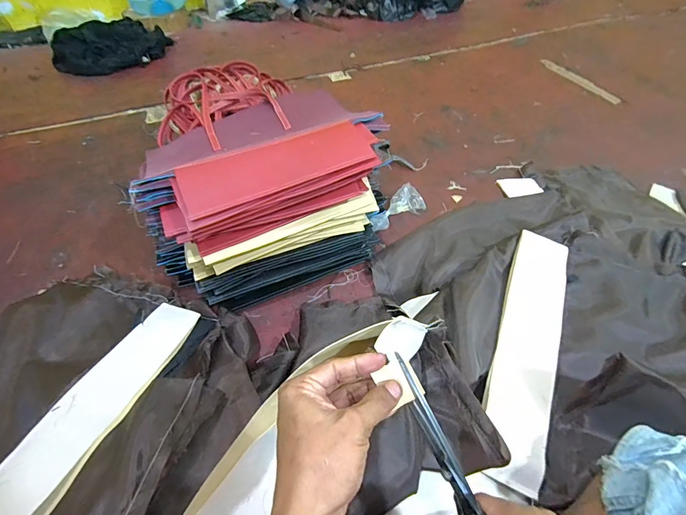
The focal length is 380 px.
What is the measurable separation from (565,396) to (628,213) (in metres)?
0.55

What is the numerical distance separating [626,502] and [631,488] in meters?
0.01

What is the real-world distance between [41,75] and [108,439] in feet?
5.79

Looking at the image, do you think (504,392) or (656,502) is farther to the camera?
(504,392)

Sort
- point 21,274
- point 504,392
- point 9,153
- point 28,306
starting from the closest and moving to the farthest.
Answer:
point 504,392 < point 28,306 < point 21,274 < point 9,153

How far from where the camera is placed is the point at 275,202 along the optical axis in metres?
0.60

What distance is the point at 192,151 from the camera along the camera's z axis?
0.74m

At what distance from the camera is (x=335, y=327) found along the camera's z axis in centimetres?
63.9

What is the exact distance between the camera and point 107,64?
1.57 metres

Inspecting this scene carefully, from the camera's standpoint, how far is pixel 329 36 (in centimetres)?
171.9

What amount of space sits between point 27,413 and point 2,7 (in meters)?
2.52

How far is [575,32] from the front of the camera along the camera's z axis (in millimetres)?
1535

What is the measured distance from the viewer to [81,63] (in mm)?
1522

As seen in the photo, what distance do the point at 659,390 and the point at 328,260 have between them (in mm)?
487

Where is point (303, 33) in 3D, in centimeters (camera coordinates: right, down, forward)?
(-19.2, -106.9, 177.2)

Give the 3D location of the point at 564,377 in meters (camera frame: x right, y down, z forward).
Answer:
(0.295, 0.159, 0.543)

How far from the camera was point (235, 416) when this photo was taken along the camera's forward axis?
51.3cm

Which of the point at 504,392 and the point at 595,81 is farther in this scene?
the point at 595,81

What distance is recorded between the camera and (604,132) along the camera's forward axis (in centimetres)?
115.8

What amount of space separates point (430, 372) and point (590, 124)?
3.499 ft

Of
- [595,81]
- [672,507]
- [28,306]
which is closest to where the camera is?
[672,507]

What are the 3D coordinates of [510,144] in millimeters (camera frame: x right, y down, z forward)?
(461, -315, 1085)
